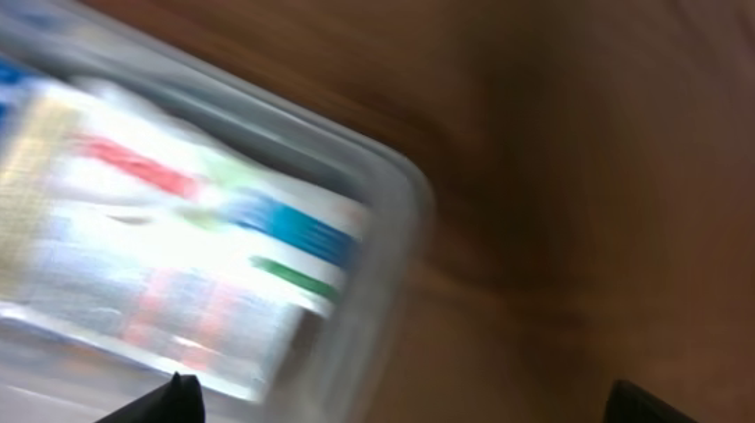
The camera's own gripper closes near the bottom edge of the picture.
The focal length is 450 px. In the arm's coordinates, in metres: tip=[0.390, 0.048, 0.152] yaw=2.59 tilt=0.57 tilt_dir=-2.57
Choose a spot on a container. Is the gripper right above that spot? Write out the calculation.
Container: pixel (42, 383)
Going straight down, the gripper lands at: (325, 332)
Gap right in the picture ≈ -0.134 m
Gap up in the picture ≈ -0.023 m
Picture right, in the arm's axes = (cos(yaw), sin(yaw)) = (cos(2.59), sin(2.59)) = (-0.852, 0.524)
Picture up, in the arm's axes = (-sin(yaw), cos(yaw)) = (-0.524, -0.852)
Move = gap right × picture right + gap up × picture up = -0.134 × (-0.852, 0.524) + (-0.023) × (-0.524, -0.852) = (0.126, -0.051) m
Goal = tip + move = (0.390, 0.048) + (0.126, -0.051) = (0.516, -0.003) m
Distance to move = √(0.126² + (-0.051)²) = 0.136 m
Lined up (within 0.02 m)? 0.136 ≥ 0.02, so no
